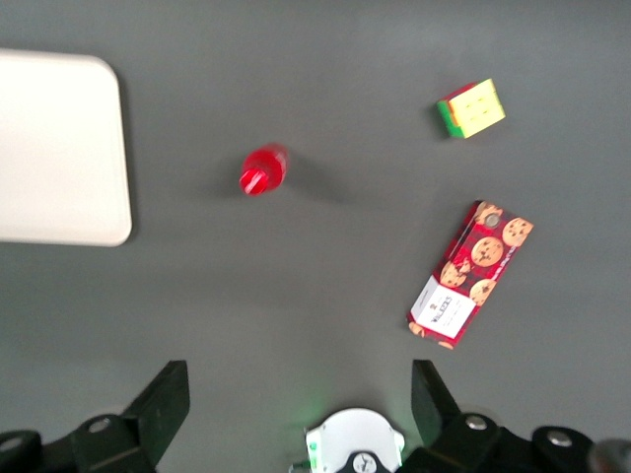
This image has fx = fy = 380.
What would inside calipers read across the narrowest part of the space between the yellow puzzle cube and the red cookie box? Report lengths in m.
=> approximately 0.107 metres
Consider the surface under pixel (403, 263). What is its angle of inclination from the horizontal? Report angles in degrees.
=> approximately 0 deg
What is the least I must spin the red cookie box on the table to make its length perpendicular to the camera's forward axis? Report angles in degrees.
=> approximately 65 deg
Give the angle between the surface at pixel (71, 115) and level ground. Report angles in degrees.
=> approximately 1 deg
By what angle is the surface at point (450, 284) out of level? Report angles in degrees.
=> approximately 2 deg
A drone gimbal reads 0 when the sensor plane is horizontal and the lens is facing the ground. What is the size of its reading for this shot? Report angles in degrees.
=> approximately 18 deg
